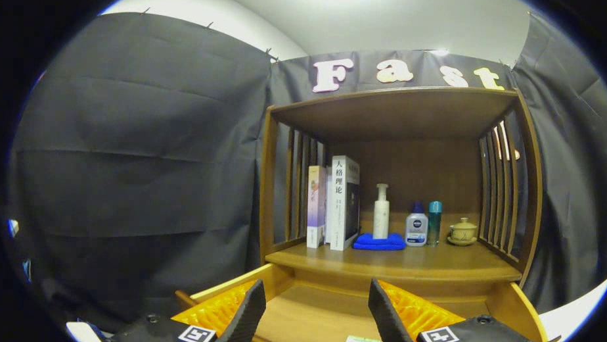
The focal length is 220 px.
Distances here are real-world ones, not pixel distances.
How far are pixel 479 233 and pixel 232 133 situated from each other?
1233 millimetres

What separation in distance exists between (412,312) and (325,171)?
0.51 m

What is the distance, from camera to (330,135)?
0.69 meters

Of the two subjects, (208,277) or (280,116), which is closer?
(280,116)

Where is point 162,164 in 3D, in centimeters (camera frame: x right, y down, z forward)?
(-61.0, -5.6, 79.0)

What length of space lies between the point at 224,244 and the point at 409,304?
96.7 cm

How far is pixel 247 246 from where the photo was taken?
3.194ft

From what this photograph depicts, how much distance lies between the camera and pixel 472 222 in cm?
49.9

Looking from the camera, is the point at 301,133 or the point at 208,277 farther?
the point at 208,277

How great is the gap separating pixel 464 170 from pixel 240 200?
961 mm

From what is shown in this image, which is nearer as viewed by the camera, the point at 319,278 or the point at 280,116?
the point at 319,278

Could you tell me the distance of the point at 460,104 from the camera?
0.35 metres

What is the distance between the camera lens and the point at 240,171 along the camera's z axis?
3.499ft

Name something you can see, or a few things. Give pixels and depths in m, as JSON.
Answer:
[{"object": "drawer", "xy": [318, 320], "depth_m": 0.312}]

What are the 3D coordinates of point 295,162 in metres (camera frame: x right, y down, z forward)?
(-0.022, -0.027, 0.613)

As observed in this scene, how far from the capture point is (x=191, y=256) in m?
0.79

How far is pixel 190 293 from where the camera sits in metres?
0.71

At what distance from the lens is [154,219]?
0.70 m
